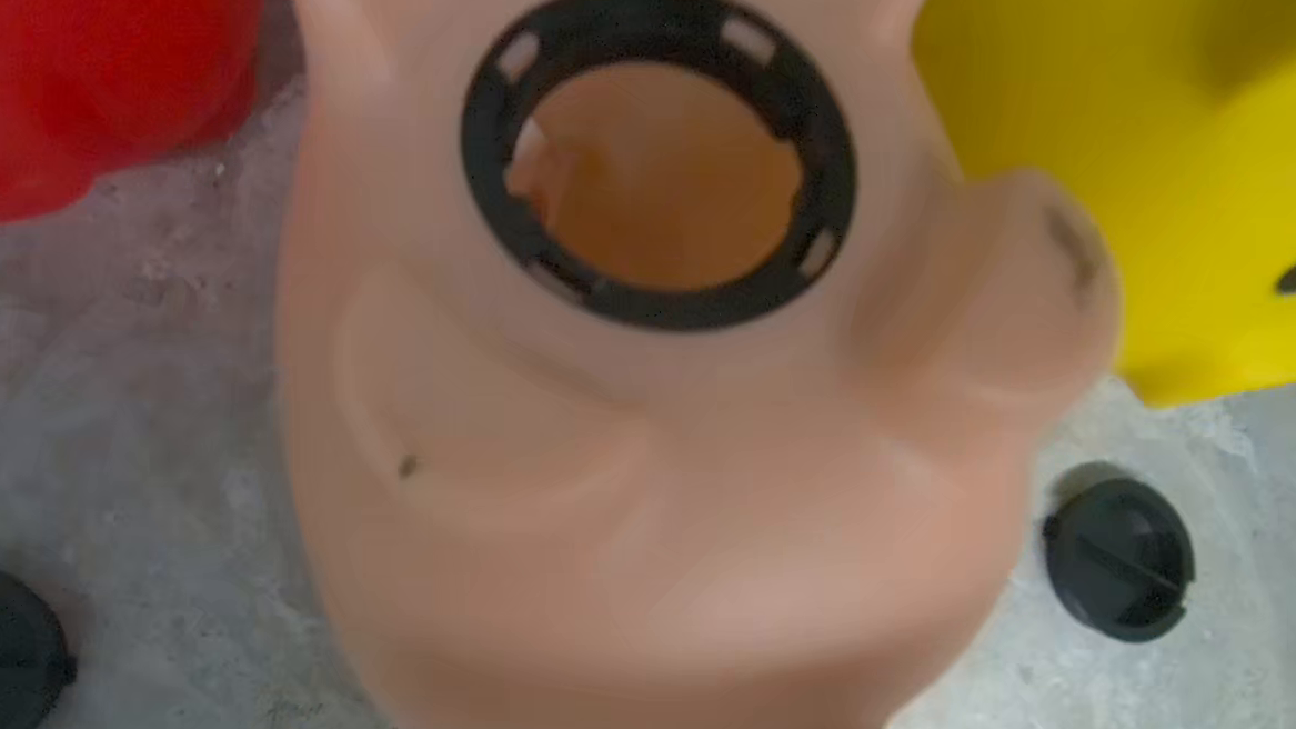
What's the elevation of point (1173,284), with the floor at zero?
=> 6.4 cm
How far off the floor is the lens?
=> 16.9 cm
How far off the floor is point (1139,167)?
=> 6.9 cm
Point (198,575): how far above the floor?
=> 0.0 cm
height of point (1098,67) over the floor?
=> 6.8 cm
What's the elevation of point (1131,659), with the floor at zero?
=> 0.0 cm
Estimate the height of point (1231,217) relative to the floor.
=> 7.6 cm
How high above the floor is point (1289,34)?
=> 9.1 cm
